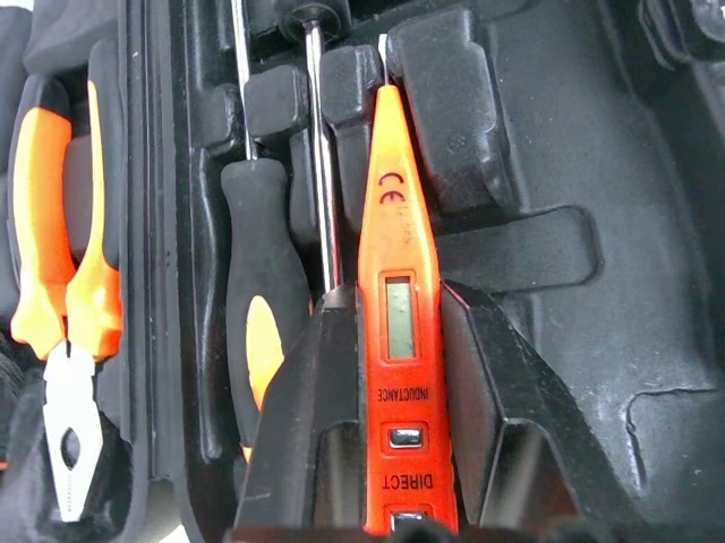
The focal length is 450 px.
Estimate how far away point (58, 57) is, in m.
0.151
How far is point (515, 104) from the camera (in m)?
0.110
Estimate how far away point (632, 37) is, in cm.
9.8
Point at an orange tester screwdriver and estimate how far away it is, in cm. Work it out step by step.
Pixel: (409, 440)
Edge pixels: (364, 304), (440, 302)
Span in the image = sqrt((440 - 364)**2 + (304 - 302)**2) = 76 px
Actual span ~ 1.5 cm
Distance from the camera = focal length * actual span / span in the image = 450 * 1.5 / 76 = 8.9 cm
